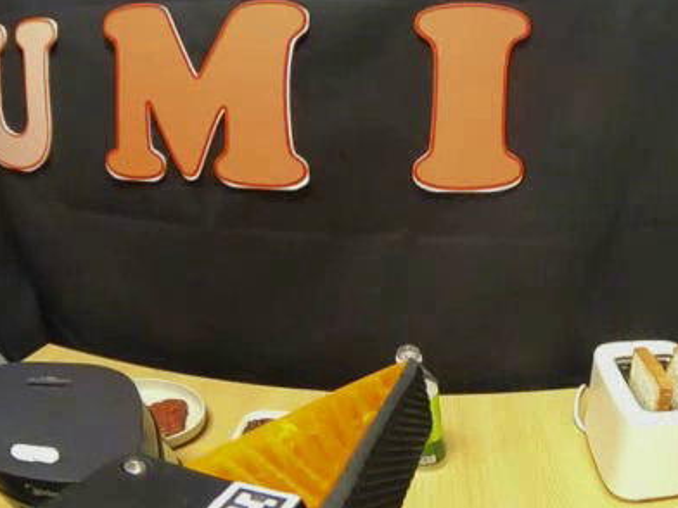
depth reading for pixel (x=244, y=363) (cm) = 98.9
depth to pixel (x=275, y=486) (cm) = 11.0
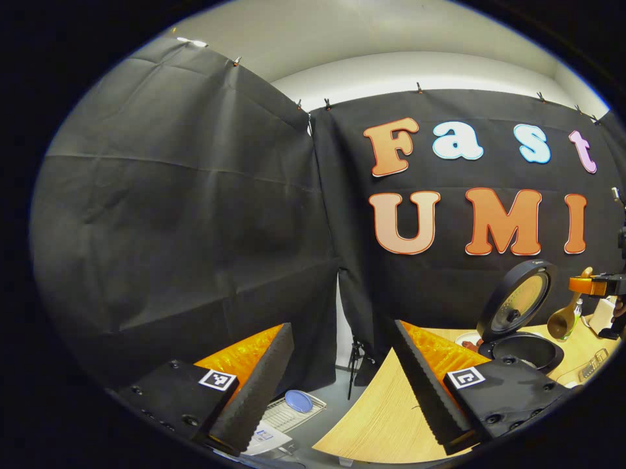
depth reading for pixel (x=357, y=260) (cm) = 108.4
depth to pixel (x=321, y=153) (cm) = 108.4
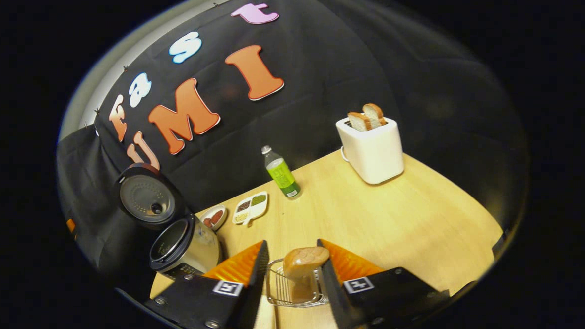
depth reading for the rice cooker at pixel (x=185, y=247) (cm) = 24.7
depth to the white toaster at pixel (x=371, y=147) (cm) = 31.2
